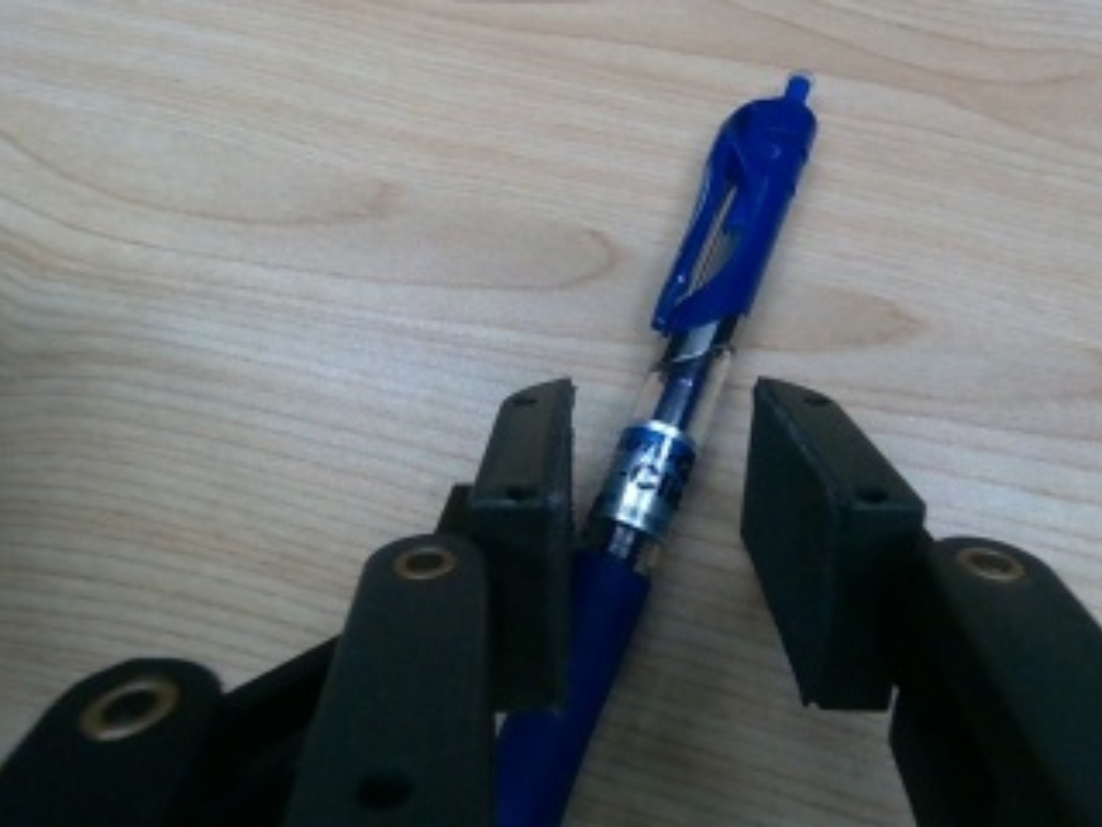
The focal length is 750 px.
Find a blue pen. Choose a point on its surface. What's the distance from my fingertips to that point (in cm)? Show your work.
Where the fingertips would meet: at (646, 456), depth: about 11.2 cm
Blue pen: at (762, 143), depth: about 11.8 cm
Ahead = object depth - fingertip depth = 11.8 - 11.2 = 0.6 cm
Right of the fingertips: about 1.9 cm
Down from the fingertips: about -4.9 cm
Straight-line distance = sqrt(ahead^2 + right^2 + down^2) = sqrt(0.6^2 + 1.9^2 + (-4.9)^2) = 5.3 cm
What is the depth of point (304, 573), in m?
0.108
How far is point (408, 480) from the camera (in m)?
0.114
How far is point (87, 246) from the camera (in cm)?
13.1
